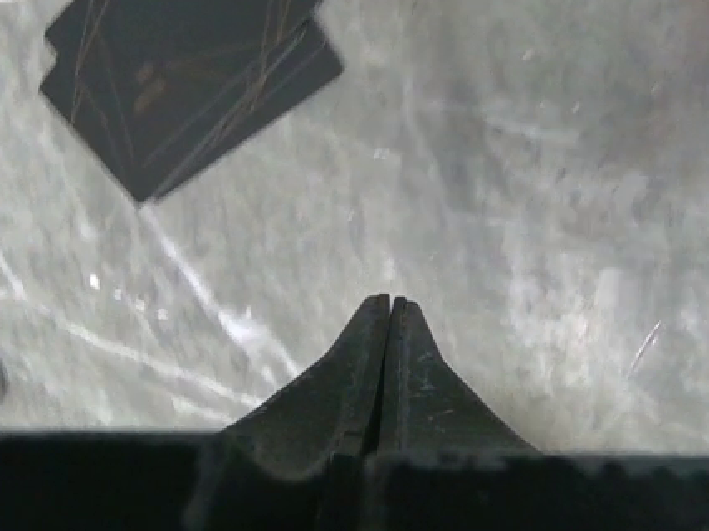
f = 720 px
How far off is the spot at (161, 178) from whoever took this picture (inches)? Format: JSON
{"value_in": 9.7}

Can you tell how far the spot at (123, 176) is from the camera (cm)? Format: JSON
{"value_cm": 25.2}

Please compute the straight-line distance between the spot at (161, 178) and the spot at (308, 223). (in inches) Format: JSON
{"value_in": 2.1}

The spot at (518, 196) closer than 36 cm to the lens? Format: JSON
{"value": true}

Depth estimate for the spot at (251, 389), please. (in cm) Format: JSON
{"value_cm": 26.4}

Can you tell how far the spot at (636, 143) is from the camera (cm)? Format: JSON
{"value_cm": 18.9}

